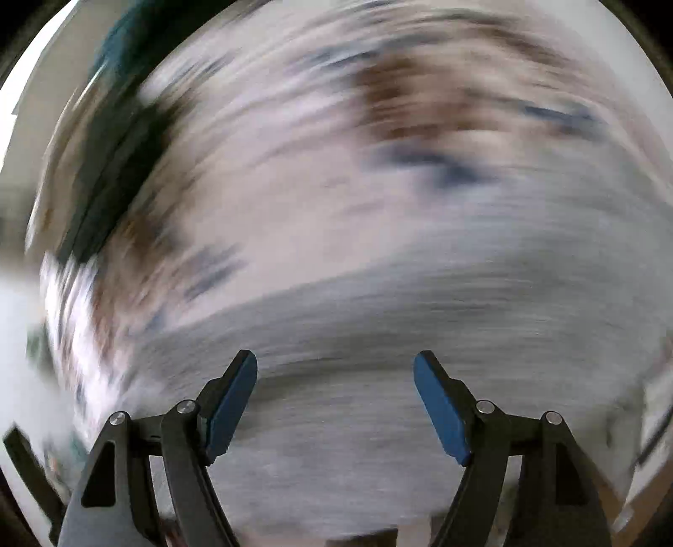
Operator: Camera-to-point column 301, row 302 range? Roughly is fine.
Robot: roughly 0.13 metres
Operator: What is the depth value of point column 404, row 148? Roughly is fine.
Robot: roughly 0.12 metres
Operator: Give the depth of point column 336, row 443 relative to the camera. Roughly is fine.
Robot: roughly 0.12 metres
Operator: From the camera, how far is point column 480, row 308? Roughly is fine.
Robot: roughly 0.11 metres
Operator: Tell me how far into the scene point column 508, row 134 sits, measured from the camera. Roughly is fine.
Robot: roughly 0.10 metres
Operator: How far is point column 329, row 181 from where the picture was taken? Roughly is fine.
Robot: roughly 0.12 metres
